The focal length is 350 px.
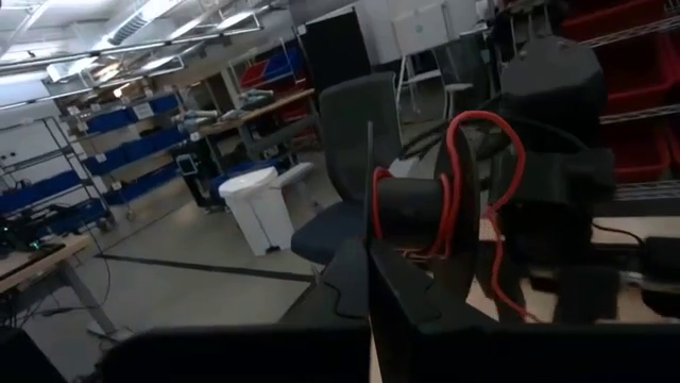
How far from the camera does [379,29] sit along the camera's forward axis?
183.13 inches

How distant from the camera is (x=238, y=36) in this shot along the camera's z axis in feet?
18.634

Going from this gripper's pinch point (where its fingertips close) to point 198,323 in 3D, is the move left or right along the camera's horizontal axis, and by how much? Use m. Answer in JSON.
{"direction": "left", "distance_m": 0.905}

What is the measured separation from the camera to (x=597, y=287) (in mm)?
210

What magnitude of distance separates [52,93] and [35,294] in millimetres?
4155

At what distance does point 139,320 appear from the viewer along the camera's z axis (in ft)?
7.794

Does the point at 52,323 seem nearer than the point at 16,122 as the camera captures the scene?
Yes

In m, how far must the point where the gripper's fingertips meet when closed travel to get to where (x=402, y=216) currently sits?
0.073

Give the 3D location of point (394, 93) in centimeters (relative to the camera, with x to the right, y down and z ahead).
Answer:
(21.9, -42.2, 143.3)

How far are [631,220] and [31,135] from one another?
5.763 metres

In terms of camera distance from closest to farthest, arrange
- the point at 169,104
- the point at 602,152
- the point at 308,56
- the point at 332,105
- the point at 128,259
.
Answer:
the point at 602,152 < the point at 332,105 < the point at 128,259 < the point at 308,56 < the point at 169,104

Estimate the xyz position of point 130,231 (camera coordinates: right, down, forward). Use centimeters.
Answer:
(-279.1, 48.4, 449.4)

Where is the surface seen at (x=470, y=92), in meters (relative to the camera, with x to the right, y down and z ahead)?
(1.050, -0.840, 2.812)

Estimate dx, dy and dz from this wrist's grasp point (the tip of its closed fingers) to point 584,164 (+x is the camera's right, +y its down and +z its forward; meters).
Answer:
(0.130, -0.036, 0.087)

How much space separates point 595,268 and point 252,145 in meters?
3.505

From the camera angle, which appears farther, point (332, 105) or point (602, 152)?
point (332, 105)

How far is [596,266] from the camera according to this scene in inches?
8.52

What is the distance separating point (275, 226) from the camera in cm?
264.3

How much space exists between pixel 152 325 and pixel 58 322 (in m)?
1.061

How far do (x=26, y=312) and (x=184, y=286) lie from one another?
92.0 cm

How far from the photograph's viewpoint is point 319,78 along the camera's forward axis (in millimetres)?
4573

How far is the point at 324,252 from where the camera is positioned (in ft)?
4.626

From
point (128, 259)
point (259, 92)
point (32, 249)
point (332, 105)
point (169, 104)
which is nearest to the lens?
point (332, 105)

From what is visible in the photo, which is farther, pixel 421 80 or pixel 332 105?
pixel 421 80

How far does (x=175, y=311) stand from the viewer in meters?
2.357

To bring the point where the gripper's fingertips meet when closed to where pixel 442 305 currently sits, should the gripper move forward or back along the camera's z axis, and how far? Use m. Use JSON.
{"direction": "back", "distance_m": 0.046}

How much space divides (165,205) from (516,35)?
5.218 metres
